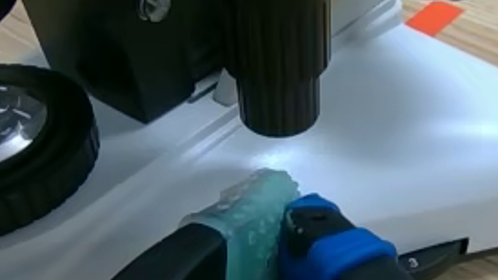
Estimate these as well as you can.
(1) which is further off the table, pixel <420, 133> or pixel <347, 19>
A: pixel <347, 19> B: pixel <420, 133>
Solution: A
